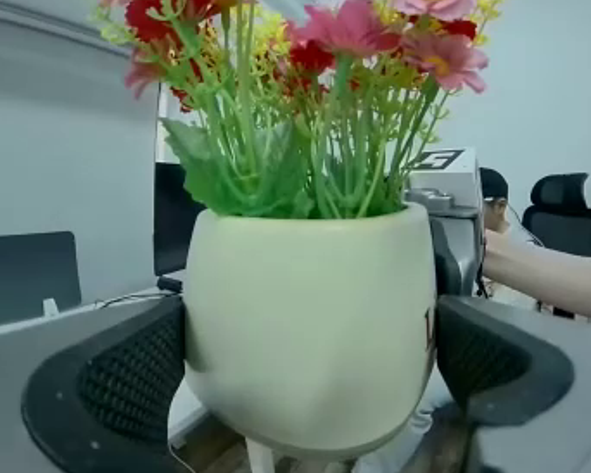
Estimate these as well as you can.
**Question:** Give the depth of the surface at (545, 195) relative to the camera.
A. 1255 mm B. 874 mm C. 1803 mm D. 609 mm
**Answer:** B.

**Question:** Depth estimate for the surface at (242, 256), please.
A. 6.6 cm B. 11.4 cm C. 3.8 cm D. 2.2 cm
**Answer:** A.

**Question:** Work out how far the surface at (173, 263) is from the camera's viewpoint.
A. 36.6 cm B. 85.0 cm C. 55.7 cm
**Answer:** B.

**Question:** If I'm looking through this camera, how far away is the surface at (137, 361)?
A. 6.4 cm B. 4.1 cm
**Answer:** A.

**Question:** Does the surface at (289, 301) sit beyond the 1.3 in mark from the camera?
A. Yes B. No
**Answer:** A.

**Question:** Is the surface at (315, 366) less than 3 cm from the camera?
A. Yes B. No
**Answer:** B.

